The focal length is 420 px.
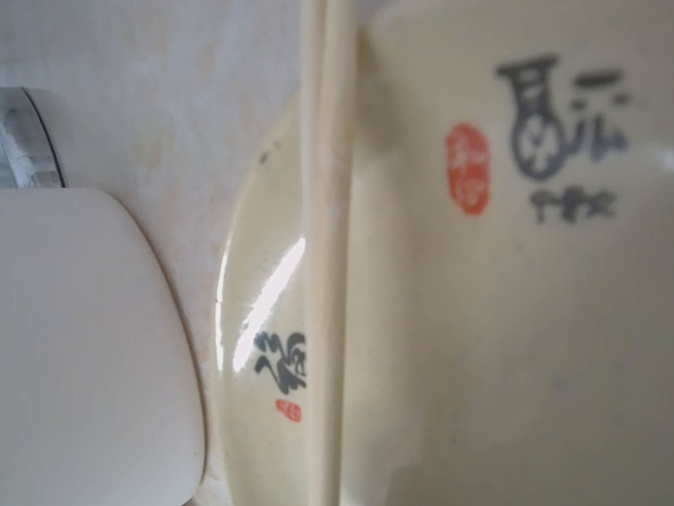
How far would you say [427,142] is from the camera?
67mm

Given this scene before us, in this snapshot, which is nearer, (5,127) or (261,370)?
(261,370)

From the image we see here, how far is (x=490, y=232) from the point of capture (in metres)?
0.062

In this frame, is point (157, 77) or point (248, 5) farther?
point (157, 77)

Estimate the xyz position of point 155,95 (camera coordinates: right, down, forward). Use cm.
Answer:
(-6.5, -5.1, 15.5)

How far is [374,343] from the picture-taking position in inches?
3.32

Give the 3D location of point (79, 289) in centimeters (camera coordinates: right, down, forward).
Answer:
(-9.2, 1.3, 14.7)

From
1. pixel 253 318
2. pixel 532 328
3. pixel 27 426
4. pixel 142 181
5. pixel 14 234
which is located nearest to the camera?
pixel 532 328

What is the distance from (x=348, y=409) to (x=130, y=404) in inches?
3.65

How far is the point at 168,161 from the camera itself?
0.155 m

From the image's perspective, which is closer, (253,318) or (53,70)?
(253,318)

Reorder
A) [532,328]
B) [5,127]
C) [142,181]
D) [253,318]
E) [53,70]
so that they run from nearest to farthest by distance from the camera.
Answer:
[532,328] < [253,318] < [142,181] < [53,70] < [5,127]

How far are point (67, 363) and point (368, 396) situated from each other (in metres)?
0.107

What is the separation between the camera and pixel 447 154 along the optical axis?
0.065m

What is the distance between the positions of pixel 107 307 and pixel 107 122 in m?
0.086

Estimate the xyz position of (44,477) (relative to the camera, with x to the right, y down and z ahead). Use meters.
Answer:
(-0.093, 0.066, 0.123)

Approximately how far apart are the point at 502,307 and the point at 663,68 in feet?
0.103

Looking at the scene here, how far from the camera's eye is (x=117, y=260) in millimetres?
161

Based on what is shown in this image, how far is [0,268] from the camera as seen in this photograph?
137 mm

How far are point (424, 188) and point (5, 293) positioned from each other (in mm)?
140

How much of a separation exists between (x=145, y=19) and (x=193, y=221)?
0.208 ft

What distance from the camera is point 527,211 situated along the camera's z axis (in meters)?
0.058

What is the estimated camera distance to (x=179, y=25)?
13.4cm
